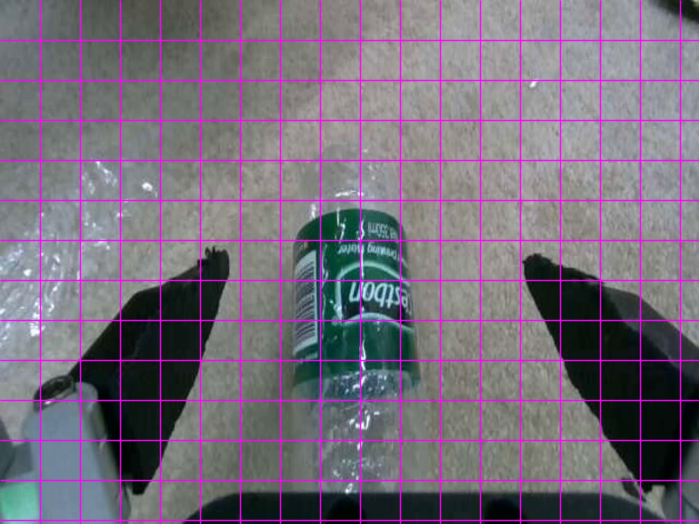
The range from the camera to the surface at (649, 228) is 25 cm.
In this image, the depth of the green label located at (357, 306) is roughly 14 cm.
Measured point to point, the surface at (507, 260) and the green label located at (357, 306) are 13 cm apart.
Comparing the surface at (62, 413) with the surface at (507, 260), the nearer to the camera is the surface at (62, 413).
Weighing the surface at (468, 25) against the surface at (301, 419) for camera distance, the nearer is the surface at (301, 419).
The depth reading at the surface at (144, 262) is 20 cm.
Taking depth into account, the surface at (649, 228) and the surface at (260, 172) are 27 cm apart.
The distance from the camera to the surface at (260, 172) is 23 cm.
